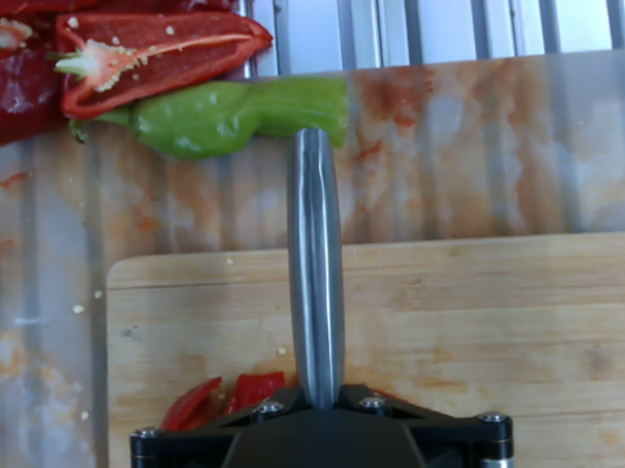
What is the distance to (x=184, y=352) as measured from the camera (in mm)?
331

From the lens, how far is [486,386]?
0.316m

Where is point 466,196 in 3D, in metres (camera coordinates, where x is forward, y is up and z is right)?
(0.345, 0.022, 0.091)

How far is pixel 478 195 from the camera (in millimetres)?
345

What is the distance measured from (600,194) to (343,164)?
0.151m

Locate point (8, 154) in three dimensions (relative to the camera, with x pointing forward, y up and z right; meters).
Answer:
(0.369, 0.049, -0.187)

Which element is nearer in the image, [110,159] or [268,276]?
[268,276]

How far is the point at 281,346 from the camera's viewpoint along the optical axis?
0.327 metres

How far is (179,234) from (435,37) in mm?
196

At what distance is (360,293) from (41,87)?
0.699 feet

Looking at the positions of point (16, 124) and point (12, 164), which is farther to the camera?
point (12, 164)

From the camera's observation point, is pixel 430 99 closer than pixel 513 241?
No

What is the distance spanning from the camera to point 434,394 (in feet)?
1.043

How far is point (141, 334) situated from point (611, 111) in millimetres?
301

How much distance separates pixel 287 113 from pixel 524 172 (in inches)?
5.61

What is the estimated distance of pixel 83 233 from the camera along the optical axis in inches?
14.17

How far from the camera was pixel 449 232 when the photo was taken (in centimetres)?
34.3

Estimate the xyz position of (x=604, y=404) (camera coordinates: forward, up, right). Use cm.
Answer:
(31.1, -9.2, 15.6)

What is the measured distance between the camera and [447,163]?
34.8cm

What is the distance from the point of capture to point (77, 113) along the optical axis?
1.043 feet

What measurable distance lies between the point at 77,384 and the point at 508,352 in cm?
24.8
